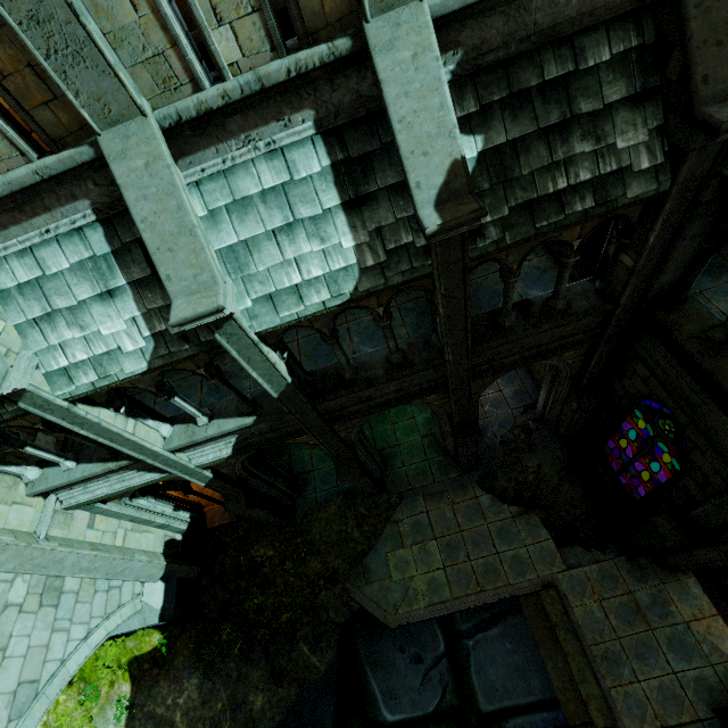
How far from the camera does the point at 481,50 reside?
4.41 metres

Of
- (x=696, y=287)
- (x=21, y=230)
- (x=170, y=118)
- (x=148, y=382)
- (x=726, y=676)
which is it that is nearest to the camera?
(x=170, y=118)

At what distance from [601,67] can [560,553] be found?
1089cm

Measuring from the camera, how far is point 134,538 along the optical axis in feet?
33.6

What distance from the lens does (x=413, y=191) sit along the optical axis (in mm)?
4211

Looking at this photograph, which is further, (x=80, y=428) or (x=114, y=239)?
(x=80, y=428)

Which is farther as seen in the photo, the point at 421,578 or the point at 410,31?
the point at 421,578

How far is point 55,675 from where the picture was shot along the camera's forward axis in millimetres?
7539

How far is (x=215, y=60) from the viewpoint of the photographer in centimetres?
399

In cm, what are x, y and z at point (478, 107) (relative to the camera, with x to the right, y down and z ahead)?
(142, -319, 453)

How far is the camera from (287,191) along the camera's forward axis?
189 inches

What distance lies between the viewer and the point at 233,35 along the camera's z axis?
153 inches

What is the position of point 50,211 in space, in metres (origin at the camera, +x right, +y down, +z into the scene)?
(-4.17, -2.03, 4.84)

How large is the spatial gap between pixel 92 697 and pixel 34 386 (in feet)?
36.9

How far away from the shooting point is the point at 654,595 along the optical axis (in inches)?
360

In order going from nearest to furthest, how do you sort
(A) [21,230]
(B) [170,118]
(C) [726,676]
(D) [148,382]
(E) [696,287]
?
1. (B) [170,118]
2. (A) [21,230]
3. (D) [148,382]
4. (E) [696,287]
5. (C) [726,676]

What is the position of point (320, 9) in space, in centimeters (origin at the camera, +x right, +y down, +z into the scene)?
(-46, -376, 386)

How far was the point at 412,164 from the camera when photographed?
4141mm

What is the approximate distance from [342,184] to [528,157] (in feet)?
7.89

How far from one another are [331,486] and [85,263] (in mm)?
9772

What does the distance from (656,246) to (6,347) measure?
9595 mm

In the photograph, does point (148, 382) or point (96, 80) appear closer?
point (96, 80)

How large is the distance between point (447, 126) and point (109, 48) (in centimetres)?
360
